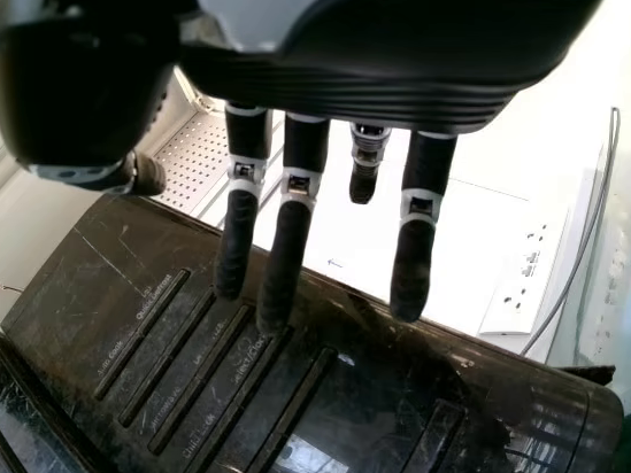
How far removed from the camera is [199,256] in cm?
23.0

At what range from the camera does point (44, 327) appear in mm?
216

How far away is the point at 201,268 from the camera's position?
225mm

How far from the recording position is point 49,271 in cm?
24.0
